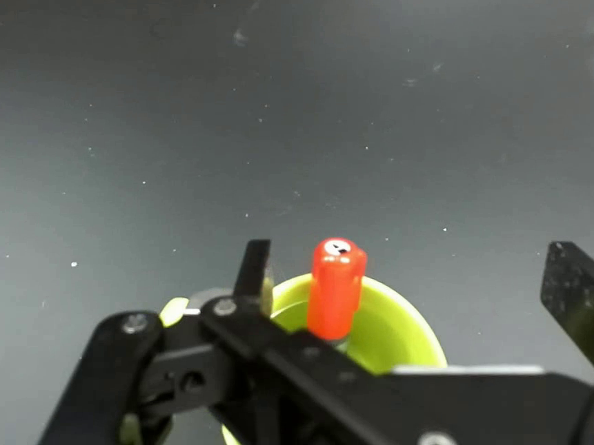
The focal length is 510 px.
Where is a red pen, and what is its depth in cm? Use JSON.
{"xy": [334, 294], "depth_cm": 18.5}
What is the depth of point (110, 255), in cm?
29.0
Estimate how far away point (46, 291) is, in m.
0.278
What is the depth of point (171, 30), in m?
0.363
